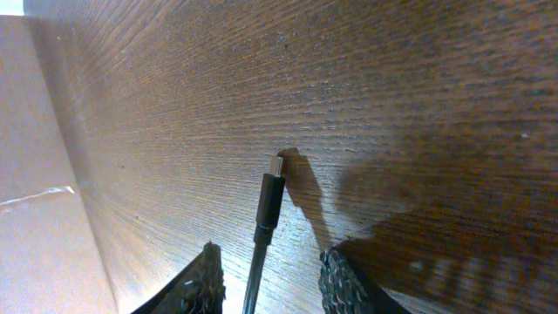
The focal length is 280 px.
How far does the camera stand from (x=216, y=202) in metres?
0.157

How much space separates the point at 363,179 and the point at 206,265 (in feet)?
0.167

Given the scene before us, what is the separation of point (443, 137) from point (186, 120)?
0.132 meters

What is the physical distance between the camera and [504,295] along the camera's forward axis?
0.063 m

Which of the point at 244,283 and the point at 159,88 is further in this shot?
the point at 159,88

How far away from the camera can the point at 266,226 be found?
10.2 centimetres

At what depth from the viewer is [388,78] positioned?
70 mm

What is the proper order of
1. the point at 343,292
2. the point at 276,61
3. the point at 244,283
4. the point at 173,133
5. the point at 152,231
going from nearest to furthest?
the point at 343,292
the point at 276,61
the point at 244,283
the point at 173,133
the point at 152,231

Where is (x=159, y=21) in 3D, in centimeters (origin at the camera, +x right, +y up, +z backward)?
(-6.4, 7.4, -15.5)

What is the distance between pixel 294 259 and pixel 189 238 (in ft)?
0.368

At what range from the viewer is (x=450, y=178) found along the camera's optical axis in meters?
0.065

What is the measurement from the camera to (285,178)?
102mm

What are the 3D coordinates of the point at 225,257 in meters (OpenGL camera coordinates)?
(-0.030, -0.060, -0.165)

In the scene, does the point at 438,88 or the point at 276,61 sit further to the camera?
the point at 276,61

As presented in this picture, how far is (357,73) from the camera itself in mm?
76

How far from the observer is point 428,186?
0.069 m

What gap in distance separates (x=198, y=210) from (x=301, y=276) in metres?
0.088

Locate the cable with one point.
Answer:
(265, 217)
